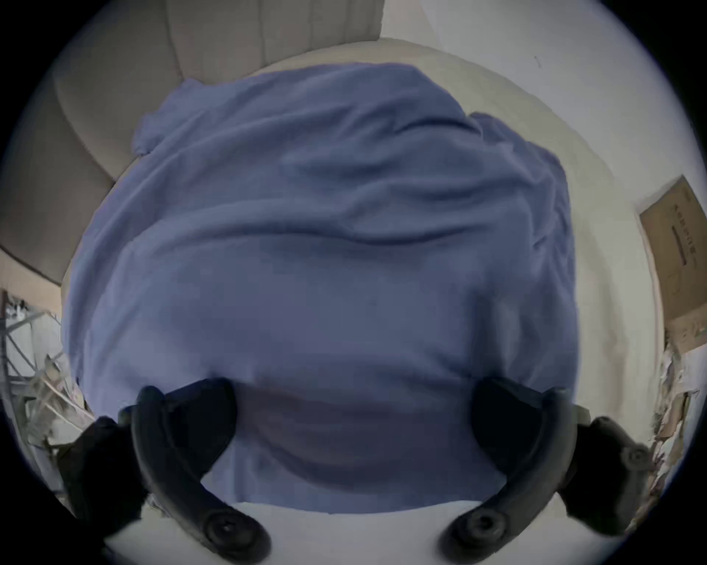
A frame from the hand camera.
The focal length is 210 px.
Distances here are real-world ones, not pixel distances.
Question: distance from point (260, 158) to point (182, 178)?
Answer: Close to 0.064 metres.

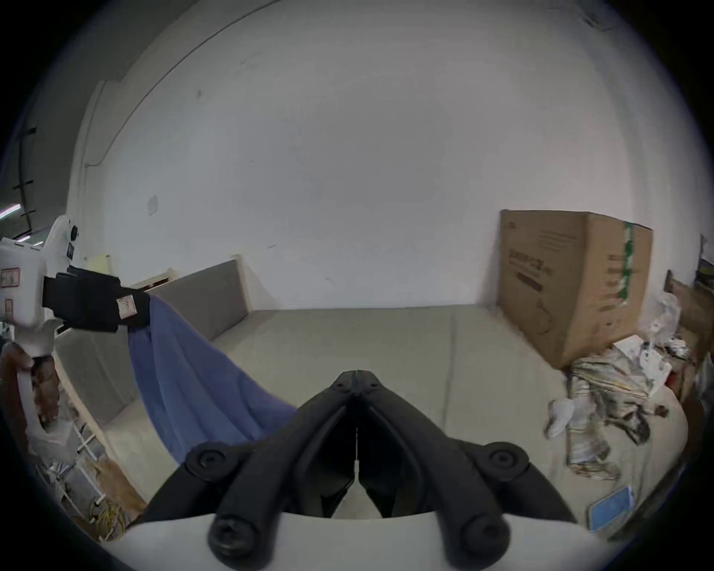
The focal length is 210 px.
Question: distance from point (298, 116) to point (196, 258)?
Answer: Close to 1.227 metres.

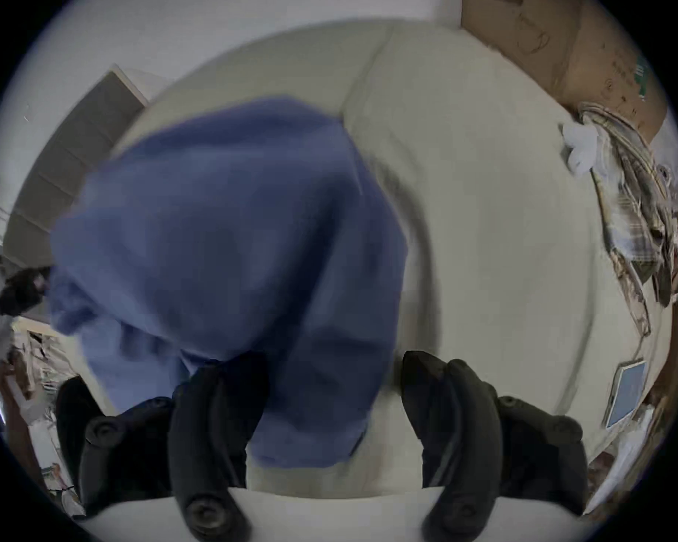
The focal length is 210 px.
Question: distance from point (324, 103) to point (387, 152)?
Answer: Close to 0.114 metres.

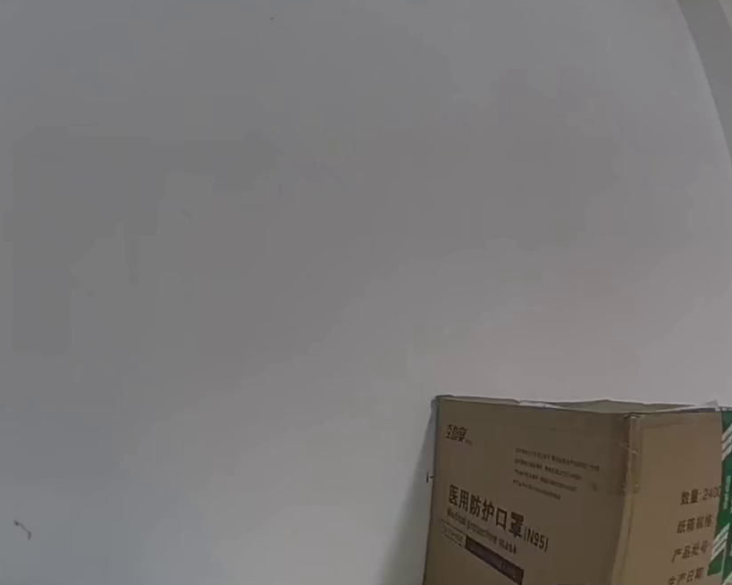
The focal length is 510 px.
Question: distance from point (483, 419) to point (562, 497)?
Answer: Close to 0.281 metres.

